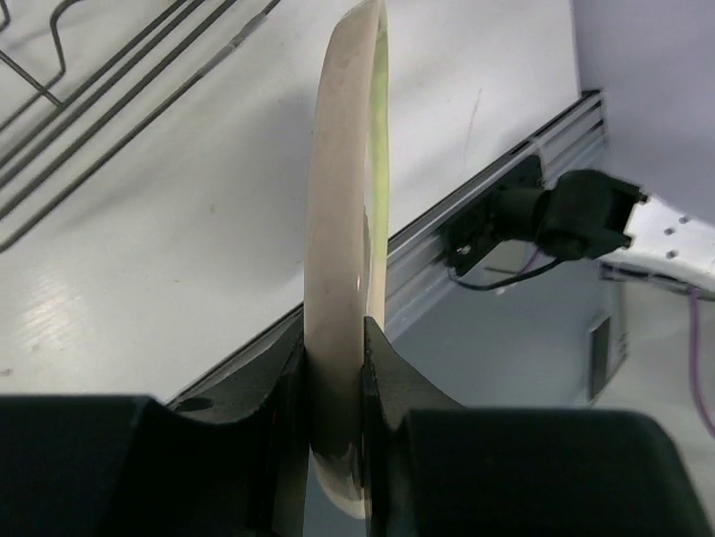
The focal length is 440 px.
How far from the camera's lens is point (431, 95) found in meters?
0.443

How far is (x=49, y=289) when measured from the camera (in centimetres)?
27.3

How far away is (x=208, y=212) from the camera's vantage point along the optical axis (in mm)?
324

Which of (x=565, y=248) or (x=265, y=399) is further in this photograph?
(x=565, y=248)

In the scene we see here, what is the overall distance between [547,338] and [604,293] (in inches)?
7.97

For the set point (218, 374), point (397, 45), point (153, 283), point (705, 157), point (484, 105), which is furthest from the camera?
point (705, 157)

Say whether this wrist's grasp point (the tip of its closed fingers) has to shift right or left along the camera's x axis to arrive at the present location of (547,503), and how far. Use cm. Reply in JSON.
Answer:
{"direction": "right", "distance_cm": 1.9}

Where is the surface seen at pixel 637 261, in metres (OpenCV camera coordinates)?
(0.273, -0.010, 0.420)

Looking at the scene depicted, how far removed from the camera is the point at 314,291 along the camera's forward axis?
0.350 feet

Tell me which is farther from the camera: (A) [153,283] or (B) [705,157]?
(B) [705,157]

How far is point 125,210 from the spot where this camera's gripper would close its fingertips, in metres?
0.212

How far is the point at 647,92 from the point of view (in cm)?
60.9

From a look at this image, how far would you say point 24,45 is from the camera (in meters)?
0.240

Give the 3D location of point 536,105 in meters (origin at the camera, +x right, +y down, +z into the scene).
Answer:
(0.234, -0.214, 0.562)

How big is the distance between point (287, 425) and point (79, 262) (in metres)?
0.262

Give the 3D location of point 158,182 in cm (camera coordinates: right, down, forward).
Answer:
(-13.6, -6.1, 29.9)

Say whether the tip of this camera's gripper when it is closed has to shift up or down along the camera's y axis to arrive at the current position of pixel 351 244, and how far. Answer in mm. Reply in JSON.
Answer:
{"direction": "up", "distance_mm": 24}

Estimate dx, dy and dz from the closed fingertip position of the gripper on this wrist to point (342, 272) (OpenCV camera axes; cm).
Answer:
(0.3, -1.7, -4.4)

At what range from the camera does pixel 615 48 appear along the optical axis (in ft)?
1.990

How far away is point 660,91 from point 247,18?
577 millimetres

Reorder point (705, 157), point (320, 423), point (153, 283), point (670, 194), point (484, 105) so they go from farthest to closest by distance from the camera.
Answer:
point (670, 194), point (705, 157), point (484, 105), point (153, 283), point (320, 423)

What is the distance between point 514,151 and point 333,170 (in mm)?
503

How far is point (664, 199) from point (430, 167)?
1.484 ft

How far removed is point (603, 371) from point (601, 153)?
0.440 m

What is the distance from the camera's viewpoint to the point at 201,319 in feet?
1.108

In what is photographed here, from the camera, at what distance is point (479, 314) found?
567mm

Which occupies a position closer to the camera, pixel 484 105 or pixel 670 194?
pixel 484 105
